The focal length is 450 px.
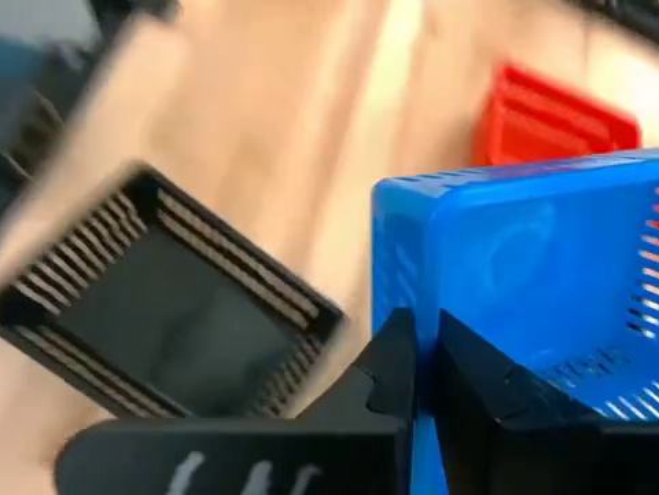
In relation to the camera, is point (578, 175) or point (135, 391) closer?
point (578, 175)

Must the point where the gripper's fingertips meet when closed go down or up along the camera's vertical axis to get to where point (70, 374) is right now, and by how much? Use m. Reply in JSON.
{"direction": "down", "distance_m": 0.042}

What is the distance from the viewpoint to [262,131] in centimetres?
35.8

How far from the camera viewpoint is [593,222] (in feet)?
0.541

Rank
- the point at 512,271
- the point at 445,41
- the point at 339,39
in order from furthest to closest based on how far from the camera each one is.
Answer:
the point at 445,41
the point at 339,39
the point at 512,271

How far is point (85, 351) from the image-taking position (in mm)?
280

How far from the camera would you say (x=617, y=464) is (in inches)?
1.33

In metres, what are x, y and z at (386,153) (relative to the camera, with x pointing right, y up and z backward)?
(0.049, 0.080, -0.379)

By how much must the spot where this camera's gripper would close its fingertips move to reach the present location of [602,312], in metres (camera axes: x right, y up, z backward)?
(0.096, -0.009, -0.074)

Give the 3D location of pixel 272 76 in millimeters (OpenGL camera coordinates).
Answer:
(-46, 141, -377)

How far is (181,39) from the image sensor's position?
36.9 cm

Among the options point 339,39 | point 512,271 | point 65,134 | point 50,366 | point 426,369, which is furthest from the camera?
point 339,39

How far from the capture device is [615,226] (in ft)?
0.554

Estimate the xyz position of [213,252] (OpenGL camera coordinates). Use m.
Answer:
(-0.073, -0.003, -0.296)

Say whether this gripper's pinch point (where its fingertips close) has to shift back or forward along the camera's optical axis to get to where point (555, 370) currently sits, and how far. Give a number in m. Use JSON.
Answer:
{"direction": "forward", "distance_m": 0.073}

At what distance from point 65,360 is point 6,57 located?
225 mm

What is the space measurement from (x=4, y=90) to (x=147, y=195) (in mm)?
92

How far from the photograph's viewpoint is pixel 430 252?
3.33 inches

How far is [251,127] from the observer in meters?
0.357

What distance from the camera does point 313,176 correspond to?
0.355m

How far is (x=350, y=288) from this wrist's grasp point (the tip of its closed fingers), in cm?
22.4

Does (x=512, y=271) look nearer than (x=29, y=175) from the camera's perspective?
Yes

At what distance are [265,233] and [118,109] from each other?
5.39 inches

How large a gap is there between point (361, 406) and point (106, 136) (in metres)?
0.326

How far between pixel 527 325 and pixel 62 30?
0.375 metres

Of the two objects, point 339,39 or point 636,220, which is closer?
point 636,220

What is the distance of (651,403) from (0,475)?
1.047ft
